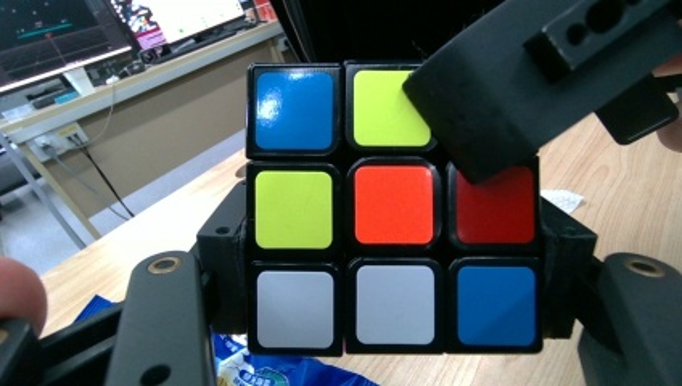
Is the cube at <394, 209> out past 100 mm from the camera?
no

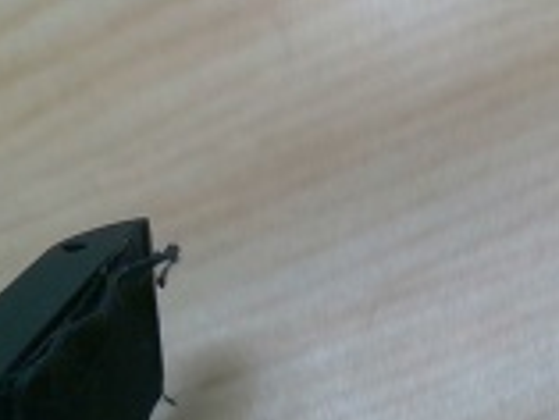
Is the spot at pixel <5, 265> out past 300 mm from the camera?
no

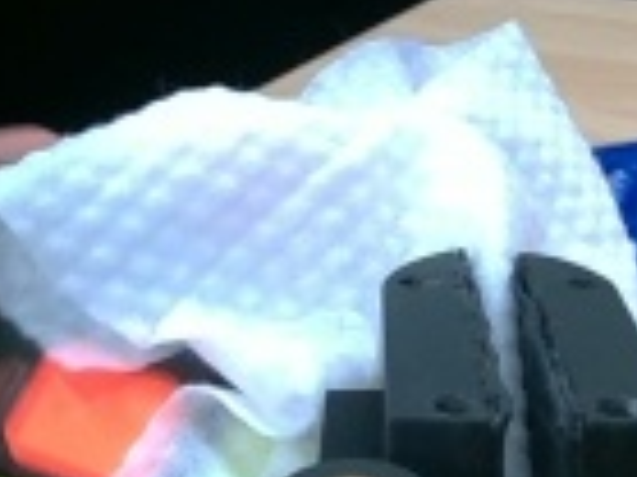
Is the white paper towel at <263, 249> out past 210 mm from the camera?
no

